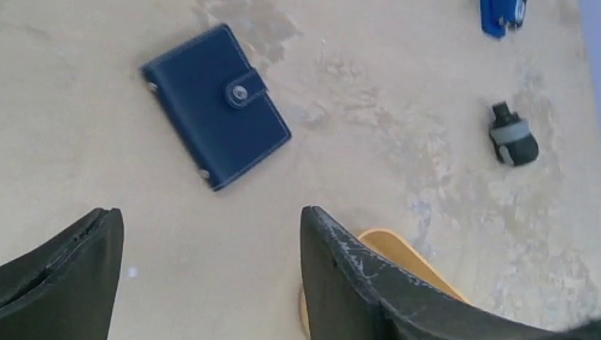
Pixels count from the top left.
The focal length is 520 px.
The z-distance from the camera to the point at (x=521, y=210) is 597 mm.
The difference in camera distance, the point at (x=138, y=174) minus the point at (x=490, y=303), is -191 mm.
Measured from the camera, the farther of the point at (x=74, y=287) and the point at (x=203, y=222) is the point at (x=203, y=222).
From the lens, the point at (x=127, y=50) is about 358 mm away.
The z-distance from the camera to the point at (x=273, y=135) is 398 mm.
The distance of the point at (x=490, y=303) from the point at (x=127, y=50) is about 419 mm.
